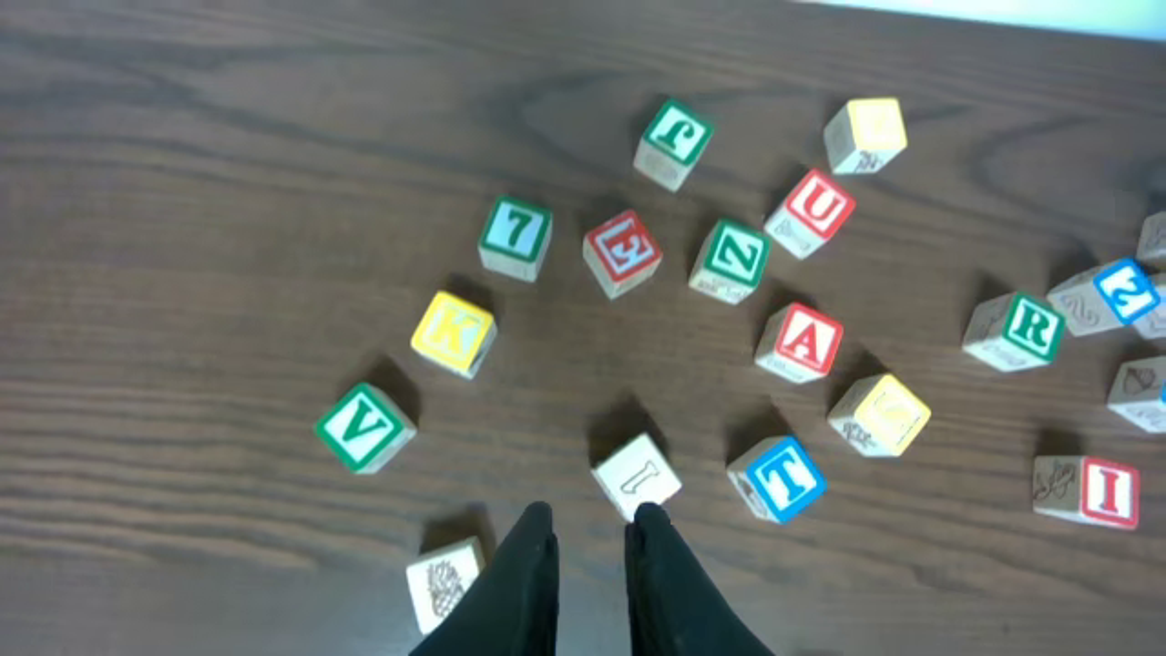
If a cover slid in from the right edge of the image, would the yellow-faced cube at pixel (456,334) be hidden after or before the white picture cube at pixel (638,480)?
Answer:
after
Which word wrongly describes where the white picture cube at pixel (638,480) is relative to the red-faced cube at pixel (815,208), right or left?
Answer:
right
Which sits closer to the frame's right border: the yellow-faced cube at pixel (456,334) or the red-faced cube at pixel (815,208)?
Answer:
the red-faced cube
